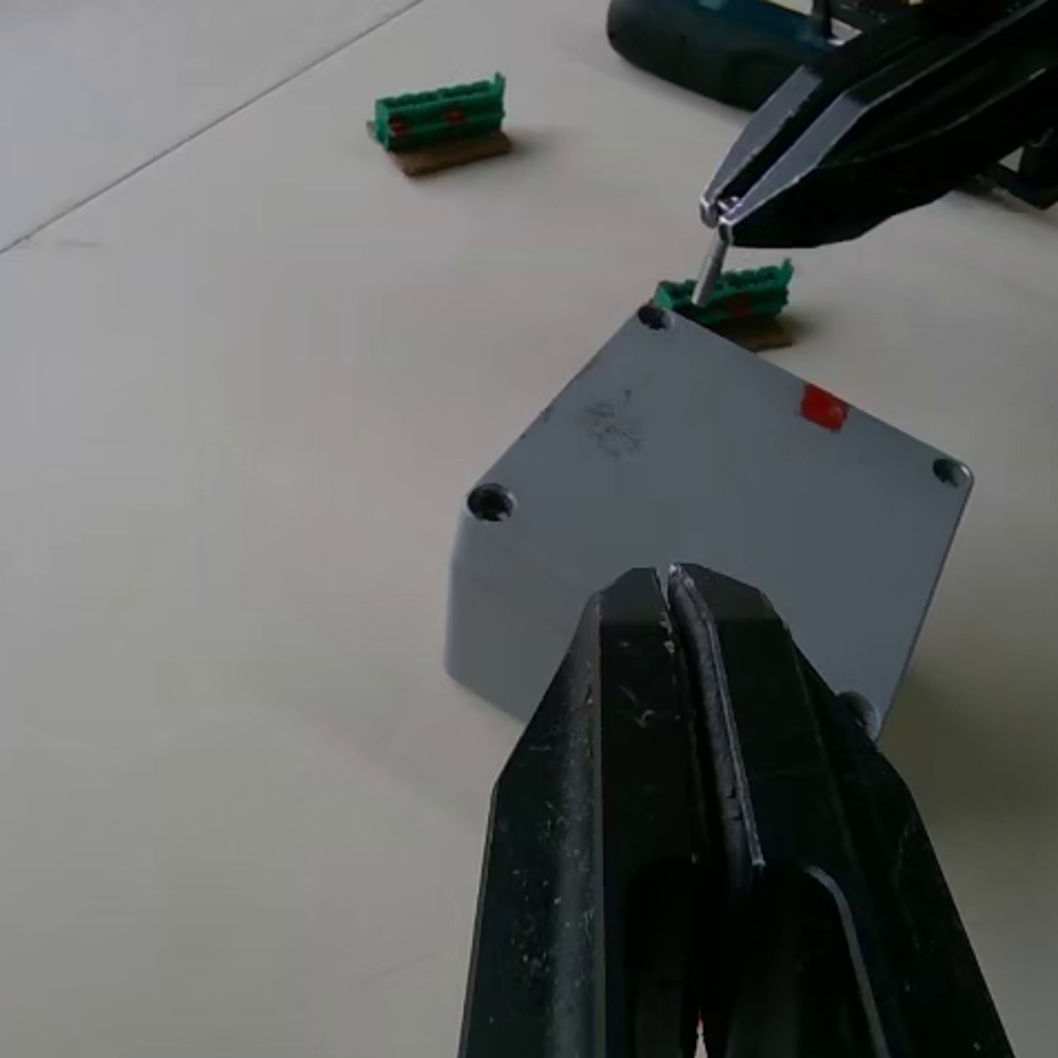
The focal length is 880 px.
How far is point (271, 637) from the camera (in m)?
0.179
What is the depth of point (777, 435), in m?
0.168
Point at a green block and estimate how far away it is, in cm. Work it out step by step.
Pixel: (458, 112)
Opposite edges: (372, 129), (502, 101)
Apparent size = √((502 - 372)² + (129 - 101)²) = 133 px
Physical size ≈ 4.5 cm
Distance from the camera = focal length · physical size / apparent size = 880 · 4.5 / 133 = 29.8 cm
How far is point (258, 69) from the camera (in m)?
0.297
